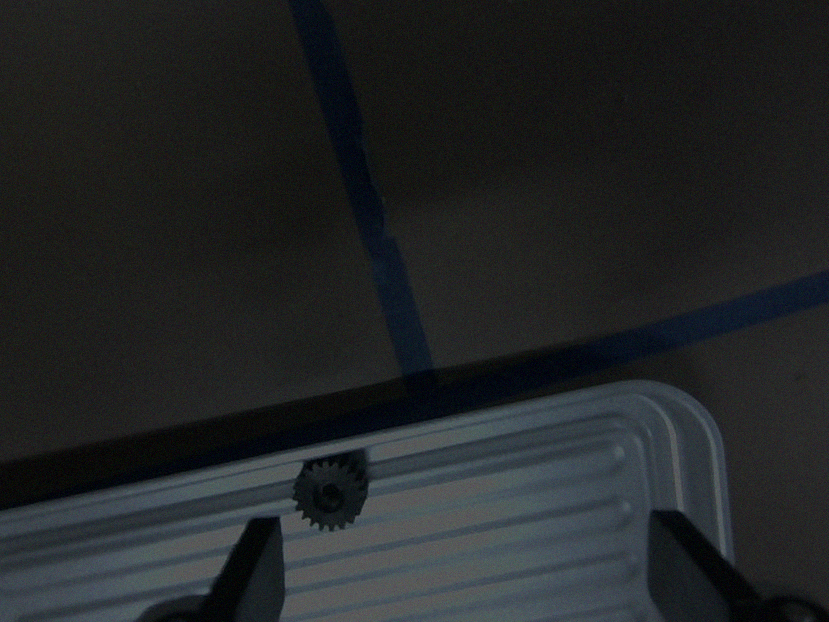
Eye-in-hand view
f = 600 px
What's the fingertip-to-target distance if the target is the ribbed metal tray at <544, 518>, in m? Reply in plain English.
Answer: Looks like 0.047 m.
